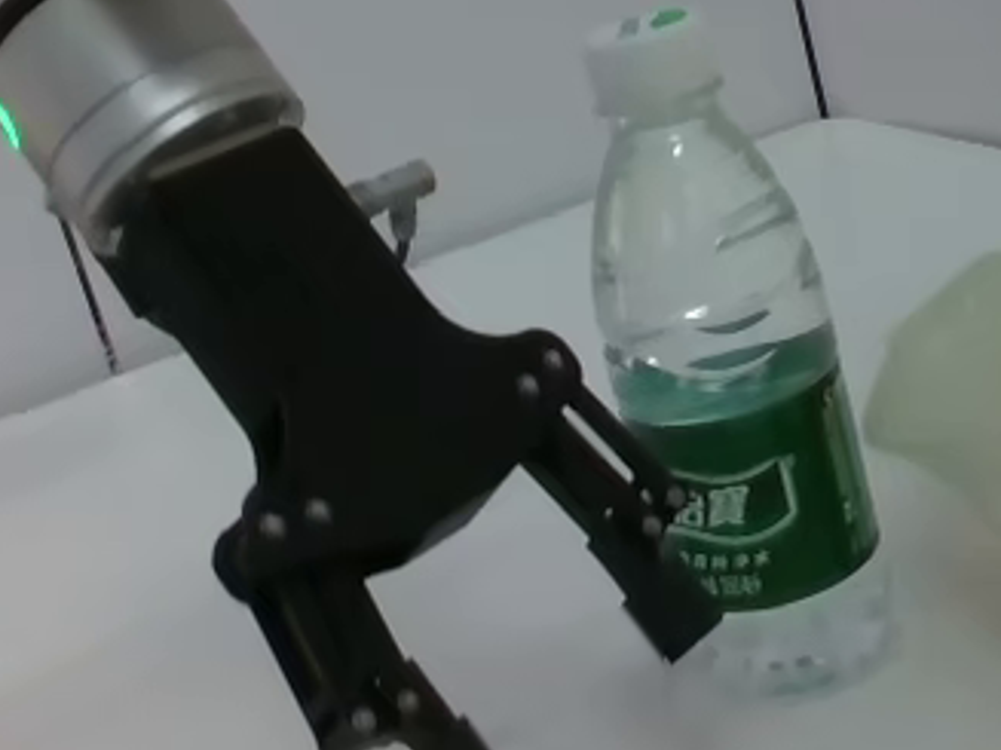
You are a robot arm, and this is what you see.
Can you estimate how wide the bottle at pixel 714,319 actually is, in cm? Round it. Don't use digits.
Six centimetres
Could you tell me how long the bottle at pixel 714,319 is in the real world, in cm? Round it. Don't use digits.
Eighteen centimetres
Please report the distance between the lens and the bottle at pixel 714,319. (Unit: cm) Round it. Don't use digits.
Forty-six centimetres
